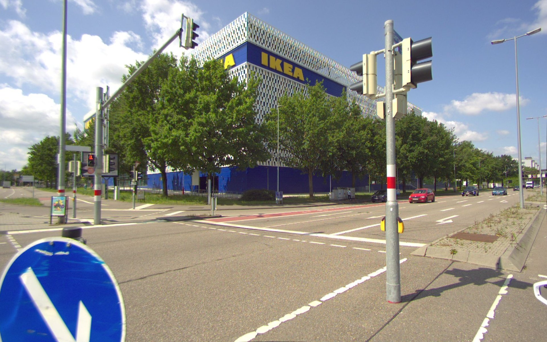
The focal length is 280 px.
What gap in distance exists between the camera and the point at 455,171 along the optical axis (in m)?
77.1

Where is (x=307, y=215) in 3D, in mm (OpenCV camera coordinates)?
(1731, 2249, 15299)

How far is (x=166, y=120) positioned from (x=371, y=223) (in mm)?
24249

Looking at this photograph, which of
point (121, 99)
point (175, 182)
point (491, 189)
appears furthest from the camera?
point (175, 182)

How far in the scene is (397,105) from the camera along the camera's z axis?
11.5 feet

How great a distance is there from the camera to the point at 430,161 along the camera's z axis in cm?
5259

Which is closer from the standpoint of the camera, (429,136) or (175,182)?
(429,136)

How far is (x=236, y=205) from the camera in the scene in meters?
24.3

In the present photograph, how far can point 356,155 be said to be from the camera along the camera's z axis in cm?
3669

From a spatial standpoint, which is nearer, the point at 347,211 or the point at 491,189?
the point at 347,211

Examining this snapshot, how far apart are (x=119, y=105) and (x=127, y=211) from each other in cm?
2861

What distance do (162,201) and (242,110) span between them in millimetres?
11421

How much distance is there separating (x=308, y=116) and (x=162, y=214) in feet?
63.4

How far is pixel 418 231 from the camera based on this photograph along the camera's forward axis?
8.83 meters

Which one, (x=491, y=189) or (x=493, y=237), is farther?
(x=491, y=189)

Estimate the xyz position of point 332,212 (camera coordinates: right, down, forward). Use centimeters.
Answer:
(344, 228, 1691)

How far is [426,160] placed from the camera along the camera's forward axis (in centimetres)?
5271

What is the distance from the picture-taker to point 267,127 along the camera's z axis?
30.2 m

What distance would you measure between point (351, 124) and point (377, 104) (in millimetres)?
35260

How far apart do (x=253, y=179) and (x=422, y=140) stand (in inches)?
1258

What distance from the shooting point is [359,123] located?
122ft

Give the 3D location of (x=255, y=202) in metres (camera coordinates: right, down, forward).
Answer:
(-1.94, 2.76, 27.54)

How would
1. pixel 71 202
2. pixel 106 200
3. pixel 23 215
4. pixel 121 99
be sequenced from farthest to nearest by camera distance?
pixel 121 99
pixel 106 200
pixel 71 202
pixel 23 215
